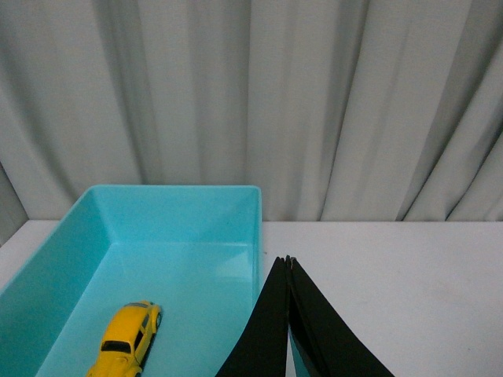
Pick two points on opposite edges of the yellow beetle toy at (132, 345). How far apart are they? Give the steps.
True size ≈ 4.8 cm
Opposite edges: (105, 333), (148, 352)
Size in the image = √((148 - 105)² + (352 - 333)²) = 47 px
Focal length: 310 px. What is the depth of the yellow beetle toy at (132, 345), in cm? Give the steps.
Depth = focal length × true size / size in the image = 310 × 4.8 / 47 = 31.7 cm
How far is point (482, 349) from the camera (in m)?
0.352
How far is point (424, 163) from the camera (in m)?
0.478
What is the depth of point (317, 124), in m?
0.432
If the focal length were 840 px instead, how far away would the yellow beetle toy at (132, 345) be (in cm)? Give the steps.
Depth = focal length × true size / size in the image = 840 × 4.8 / 47 = 85.8 cm
